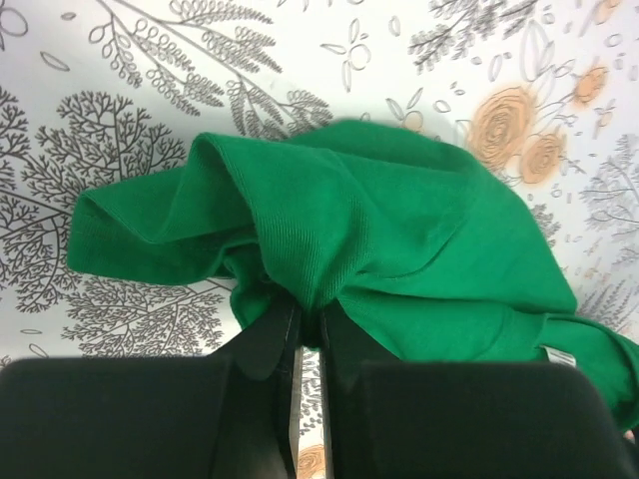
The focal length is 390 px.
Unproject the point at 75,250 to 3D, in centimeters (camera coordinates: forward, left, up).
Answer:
(12.0, 7.3, -0.2)

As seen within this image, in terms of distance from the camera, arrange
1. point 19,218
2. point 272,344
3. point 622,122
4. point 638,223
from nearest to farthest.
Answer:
point 272,344 < point 19,218 < point 622,122 < point 638,223

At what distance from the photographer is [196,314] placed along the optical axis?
160 millimetres

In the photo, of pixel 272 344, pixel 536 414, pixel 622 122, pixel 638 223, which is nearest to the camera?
pixel 536 414

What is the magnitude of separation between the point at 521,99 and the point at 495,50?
0.101ft

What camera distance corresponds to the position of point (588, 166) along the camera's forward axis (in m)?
0.222

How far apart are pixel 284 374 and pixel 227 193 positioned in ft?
0.204

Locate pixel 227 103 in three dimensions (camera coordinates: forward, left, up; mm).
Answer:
(122, 26, 44)

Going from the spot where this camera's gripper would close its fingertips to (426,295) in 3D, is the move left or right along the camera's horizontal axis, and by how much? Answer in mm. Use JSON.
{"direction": "right", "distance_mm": 57}

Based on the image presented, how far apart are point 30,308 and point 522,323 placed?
249mm

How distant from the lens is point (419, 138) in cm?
15.4

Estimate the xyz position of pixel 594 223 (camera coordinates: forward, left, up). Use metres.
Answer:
(0.258, -0.189, 0.013)

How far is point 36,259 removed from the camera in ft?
0.401

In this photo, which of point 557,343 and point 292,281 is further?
point 557,343

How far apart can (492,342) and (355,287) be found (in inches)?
4.25

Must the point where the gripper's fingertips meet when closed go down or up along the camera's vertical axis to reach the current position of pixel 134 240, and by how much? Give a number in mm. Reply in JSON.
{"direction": "up", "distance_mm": 19}

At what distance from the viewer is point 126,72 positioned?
107mm

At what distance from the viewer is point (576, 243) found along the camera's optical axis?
262 millimetres

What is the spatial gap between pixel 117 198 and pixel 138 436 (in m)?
0.100

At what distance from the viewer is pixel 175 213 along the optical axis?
11.8 cm

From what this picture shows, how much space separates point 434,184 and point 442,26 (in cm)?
5.6

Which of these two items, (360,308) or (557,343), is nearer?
(360,308)

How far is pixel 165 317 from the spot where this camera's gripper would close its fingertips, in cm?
5.8

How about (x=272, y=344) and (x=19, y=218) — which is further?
(x=19, y=218)

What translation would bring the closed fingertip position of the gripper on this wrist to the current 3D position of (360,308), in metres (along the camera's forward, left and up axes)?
(0.021, -0.023, -0.011)

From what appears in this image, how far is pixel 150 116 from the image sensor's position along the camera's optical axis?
0.115 metres

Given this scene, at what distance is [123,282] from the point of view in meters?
0.139
